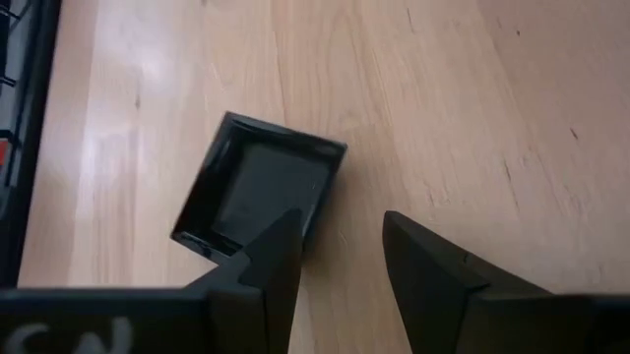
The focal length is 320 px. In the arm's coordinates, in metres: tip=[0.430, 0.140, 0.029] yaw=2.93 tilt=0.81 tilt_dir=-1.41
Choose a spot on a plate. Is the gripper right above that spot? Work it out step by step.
Plate: at (314, 212)
Spot straight below the gripper: (359, 243)
Offset right in the image ≈ -0.014 m
Offset up in the image ≈ 0.010 m
Image right, in the arm's axes = (cos(yaw), sin(yaw)) = (cos(2.93), sin(2.93)) = (-0.978, 0.210)
Image up, in the arm's axes = (-sin(yaw), cos(yaw)) = (-0.210, -0.978)
Move = offset right × image right + offset up × image up = -0.014 × (-0.978, 0.210) + 0.010 × (-0.210, -0.978) = (0.012, -0.013) m
Goal = tip + move = (0.430, 0.140) + (0.012, -0.013) = (0.442, 0.127) m
Distance to move = √(0.012² + (-0.013)²) = 0.018 m
Lined up (within 0.02 m)? 0.018 < 0.02, so yes
